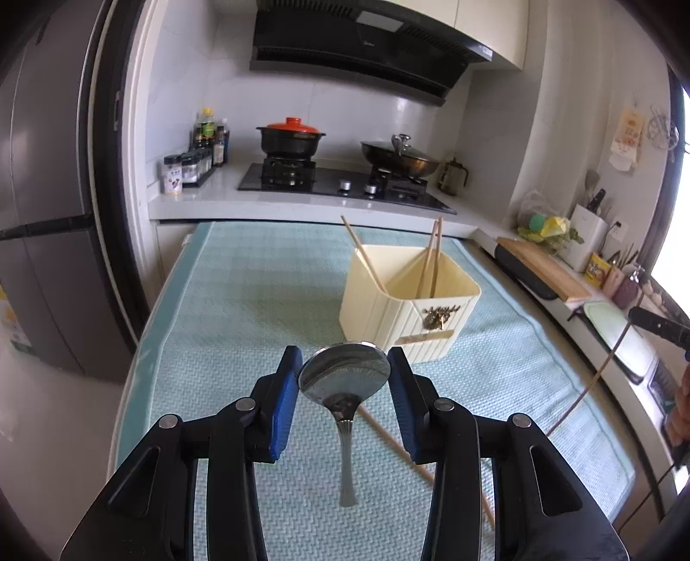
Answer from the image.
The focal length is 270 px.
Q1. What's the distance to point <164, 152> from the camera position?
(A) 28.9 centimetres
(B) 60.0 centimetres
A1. (B) 60.0 centimetres

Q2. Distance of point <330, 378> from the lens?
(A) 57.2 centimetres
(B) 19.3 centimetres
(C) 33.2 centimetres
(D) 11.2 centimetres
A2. (D) 11.2 centimetres

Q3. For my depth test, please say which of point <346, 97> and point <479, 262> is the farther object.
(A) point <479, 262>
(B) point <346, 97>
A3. (B) point <346, 97>

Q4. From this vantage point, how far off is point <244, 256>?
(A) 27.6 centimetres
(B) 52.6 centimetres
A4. (B) 52.6 centimetres

